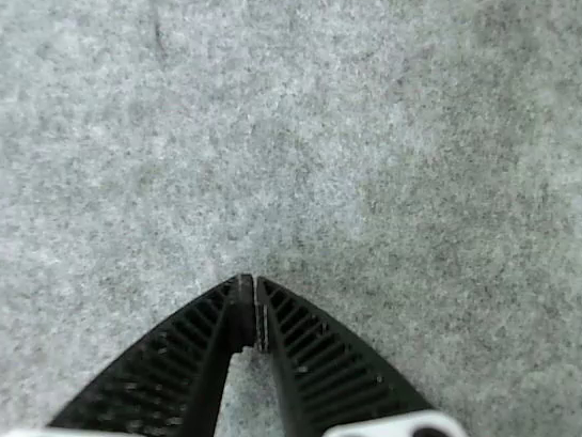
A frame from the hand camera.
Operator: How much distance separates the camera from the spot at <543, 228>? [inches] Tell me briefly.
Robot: The spot at <543, 228> sits about 6.2 inches away.
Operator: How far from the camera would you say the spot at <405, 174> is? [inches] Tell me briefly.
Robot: 6.3 inches from the camera.
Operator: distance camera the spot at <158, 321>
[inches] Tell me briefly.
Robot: Looks like 6.2 inches.
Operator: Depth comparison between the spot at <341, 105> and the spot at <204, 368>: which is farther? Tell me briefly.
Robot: The more distant is the spot at <341, 105>.
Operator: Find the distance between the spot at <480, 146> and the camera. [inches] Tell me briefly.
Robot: It's roughly 6.3 inches from the lens.
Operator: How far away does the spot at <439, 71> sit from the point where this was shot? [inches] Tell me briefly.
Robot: I'd estimate 6.4 inches.
